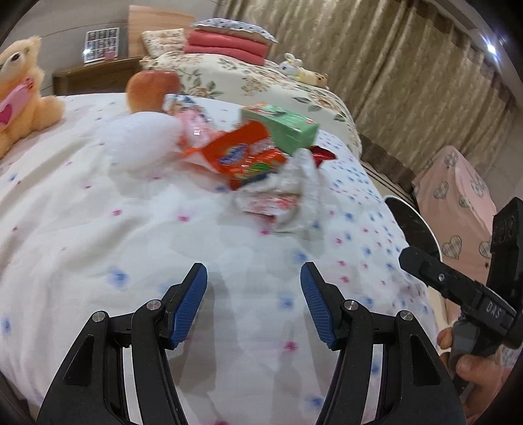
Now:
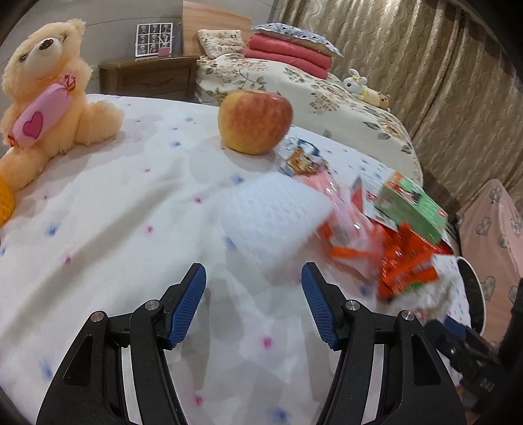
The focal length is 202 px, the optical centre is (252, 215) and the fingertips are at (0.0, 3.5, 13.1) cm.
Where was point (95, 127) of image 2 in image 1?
[45, 115]
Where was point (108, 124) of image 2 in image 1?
[54, 112]
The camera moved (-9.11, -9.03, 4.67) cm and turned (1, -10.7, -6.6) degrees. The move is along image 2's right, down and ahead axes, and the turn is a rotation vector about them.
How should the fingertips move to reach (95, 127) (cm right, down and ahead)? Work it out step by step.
Match in image 1: (45, 115)
Lens distortion: too large to triangulate
Estimated depth ≈ 18.3 cm
Right of the camera ≈ -20.2 cm
Down from the camera ≈ -11.2 cm
From the fingertips = (right, down, depth) - fingertips = (-20.2, -11.2, 18.3) - (0.0, 3.5, 13.1) = (-20.2, -14.7, 5.2) cm
If I closed now, would that point be between the fingertips? no
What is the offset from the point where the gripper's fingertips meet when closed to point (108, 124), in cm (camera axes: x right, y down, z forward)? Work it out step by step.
Match in image 1: (54, 112)
Lens distortion: too large to triangulate
Estimated depth ≈ 19.5 cm
Right of the camera ≈ -18.8 cm
Down from the camera ≈ -11.8 cm
From the fingertips = (right, down, depth) - fingertips = (-18.8, -11.8, 19.5) - (0.0, 3.5, 13.1) = (-18.8, -15.3, 6.4) cm
If I closed now, would that point be between the fingertips? no
